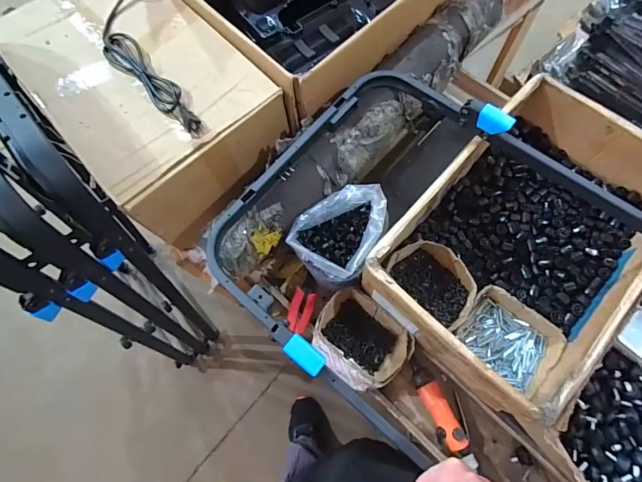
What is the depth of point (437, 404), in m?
0.69
